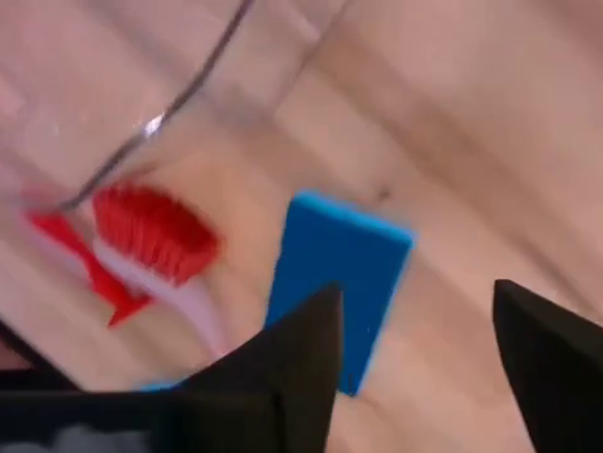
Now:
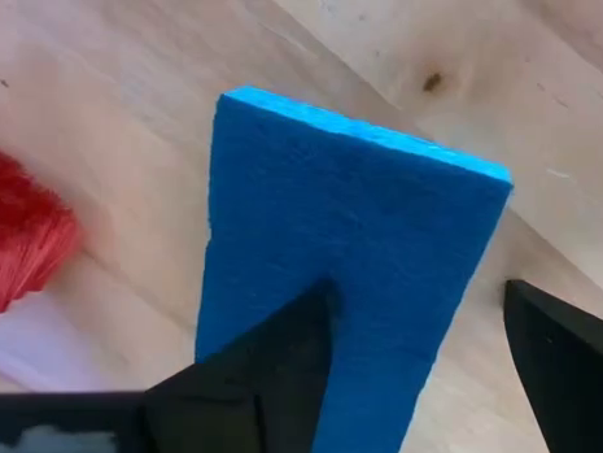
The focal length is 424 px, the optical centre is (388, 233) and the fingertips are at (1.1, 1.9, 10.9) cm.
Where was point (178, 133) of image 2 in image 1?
[267, 203]
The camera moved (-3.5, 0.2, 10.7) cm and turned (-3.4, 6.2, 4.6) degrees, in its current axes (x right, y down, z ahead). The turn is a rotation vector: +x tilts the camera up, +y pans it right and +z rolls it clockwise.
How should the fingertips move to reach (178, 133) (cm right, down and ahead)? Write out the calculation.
Match in image 1: (267, 203)
Lens distortion: small
Without the rotation = (267, 203) rotated by (3.4, -6.2, -4.6) degrees = (212, 188)
Disparity in y = 188 - 133 = 55 px
Pixels from centre = 188 - 233 = -45 px
Depth = (focal length × move down - pixels from centre × move ahead) / disparity = (424 × 0.2 - (-45) × 10.7) / 55 = (84.8 - (-481.5)) / 55 = 566.3 / 55 = 10.3 cm
Right of the camera = (x - centre x) × depth / focal length = (178 - 388) × 10.3 / 424 = -5.1 cm
Down from the camera = (y - centre y) × depth / focal length = (133 - 233) × 10.3 / 424 = -2.4 cm
From the fingertips = (right, down, depth) - fingertips = (-5.1, -2.4, 10.3) - (1.1, 1.9, 10.9) = (-6.2, -4.3, -0.6) cm
Between the fingers? no
